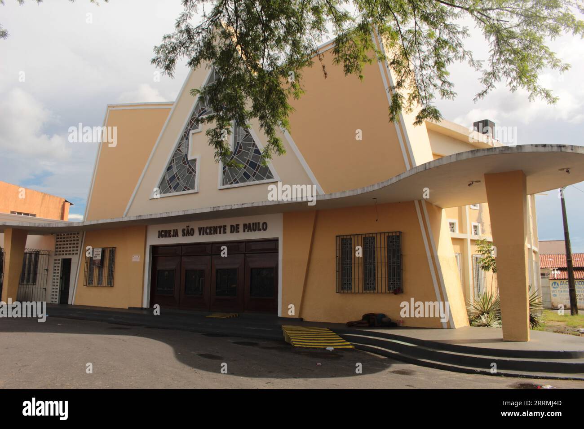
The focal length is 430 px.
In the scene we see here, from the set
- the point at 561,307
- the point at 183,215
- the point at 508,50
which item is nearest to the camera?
the point at 508,50

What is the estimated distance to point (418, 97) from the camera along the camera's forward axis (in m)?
8.88

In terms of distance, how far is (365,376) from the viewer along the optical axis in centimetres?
652

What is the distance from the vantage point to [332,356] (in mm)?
8172

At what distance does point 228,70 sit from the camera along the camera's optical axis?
898cm

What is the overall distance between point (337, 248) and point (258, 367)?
5684 millimetres

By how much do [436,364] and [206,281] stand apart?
31.4 ft

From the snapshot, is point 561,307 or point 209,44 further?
point 561,307

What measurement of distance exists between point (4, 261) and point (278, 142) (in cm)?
1532

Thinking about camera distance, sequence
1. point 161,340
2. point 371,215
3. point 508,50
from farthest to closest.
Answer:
point 371,215
point 161,340
point 508,50

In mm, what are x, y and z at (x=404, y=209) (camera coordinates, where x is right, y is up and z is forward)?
(3000, 125, 11305)

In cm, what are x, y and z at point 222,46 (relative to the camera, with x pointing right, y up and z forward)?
(-151, 364, 920)

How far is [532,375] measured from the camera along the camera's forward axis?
6539 millimetres

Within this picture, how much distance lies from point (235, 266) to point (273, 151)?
410cm

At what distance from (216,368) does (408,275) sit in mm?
6047

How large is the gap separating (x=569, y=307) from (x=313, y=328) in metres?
20.4

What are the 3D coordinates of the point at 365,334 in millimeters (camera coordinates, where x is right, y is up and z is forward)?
(1670, -2750, 9742)

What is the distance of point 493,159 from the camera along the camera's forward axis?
7.72 m

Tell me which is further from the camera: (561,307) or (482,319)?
(561,307)

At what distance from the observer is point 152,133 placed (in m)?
17.7

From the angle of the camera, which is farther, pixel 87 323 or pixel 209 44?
pixel 87 323

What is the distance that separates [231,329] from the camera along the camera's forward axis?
11578 millimetres
